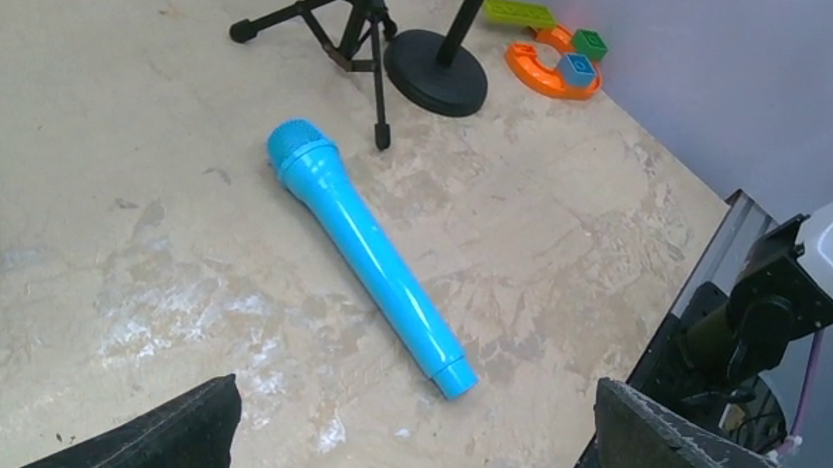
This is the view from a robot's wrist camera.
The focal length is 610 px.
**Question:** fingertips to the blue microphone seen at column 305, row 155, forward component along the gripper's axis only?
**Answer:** 277 mm

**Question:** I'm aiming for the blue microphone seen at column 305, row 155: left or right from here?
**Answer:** Left

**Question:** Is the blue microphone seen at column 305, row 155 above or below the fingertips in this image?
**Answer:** Above

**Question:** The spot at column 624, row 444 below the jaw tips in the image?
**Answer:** Yes

